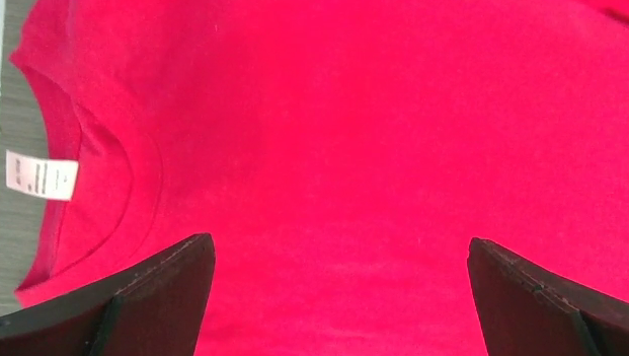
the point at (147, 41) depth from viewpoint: 0.292 m
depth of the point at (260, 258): 0.317 m
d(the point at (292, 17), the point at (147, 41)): 0.095 m
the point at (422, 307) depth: 0.322 m
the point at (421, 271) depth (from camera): 0.319 m
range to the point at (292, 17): 0.298 m
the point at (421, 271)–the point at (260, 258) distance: 0.119 m
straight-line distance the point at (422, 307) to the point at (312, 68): 0.192 m
